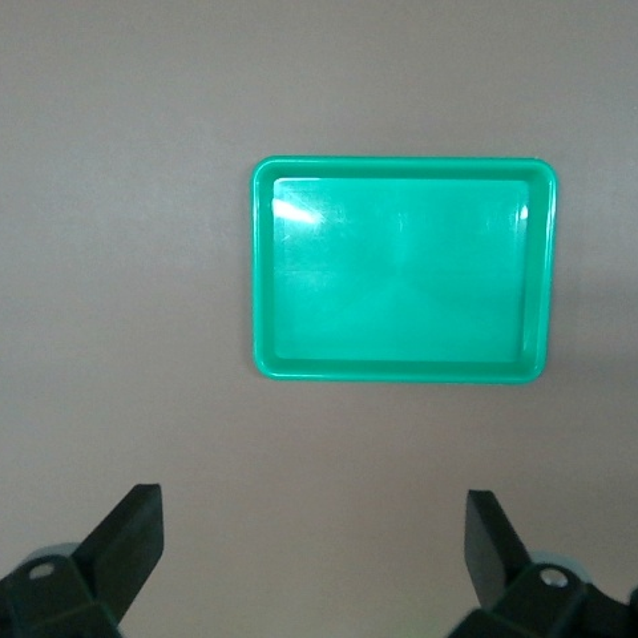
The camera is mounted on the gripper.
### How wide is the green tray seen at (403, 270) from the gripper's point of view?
338 mm

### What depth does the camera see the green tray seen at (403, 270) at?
603 mm

